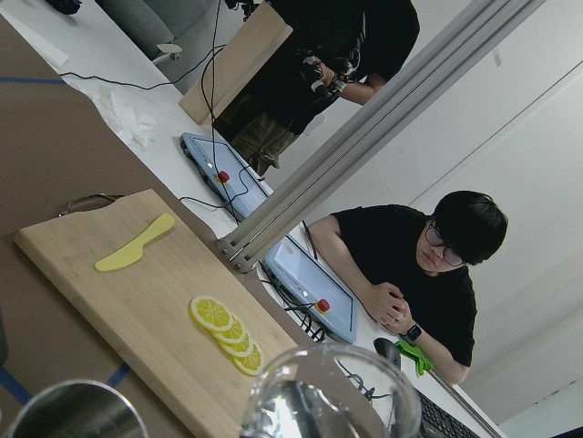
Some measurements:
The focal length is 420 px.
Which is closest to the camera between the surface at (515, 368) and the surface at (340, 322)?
the surface at (340, 322)
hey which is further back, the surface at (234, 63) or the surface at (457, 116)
the surface at (457, 116)
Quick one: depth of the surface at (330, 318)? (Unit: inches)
38.9 in
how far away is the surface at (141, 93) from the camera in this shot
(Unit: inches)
45.0 in
